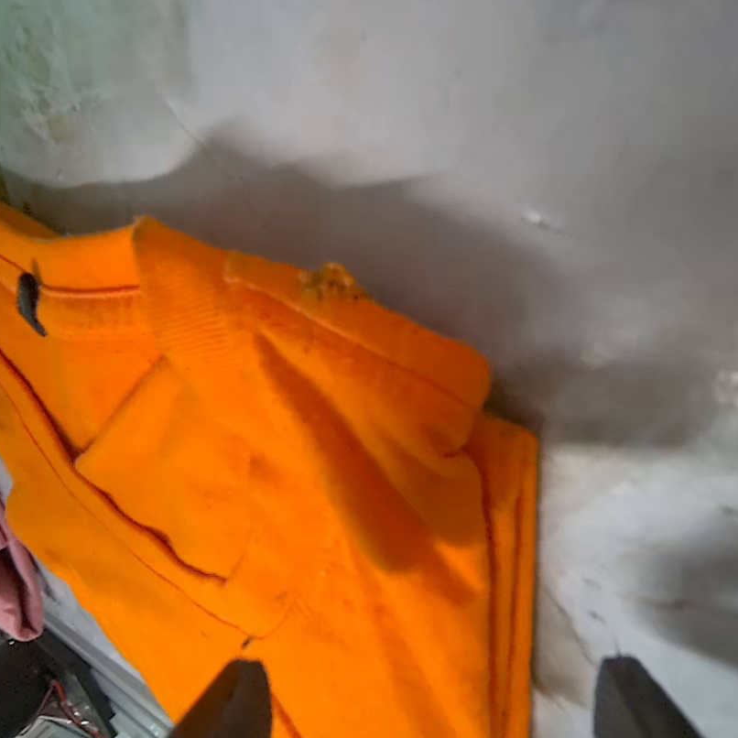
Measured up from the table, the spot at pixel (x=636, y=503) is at 0 cm.
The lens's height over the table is 7 cm.
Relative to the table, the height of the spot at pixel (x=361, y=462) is 2 cm.
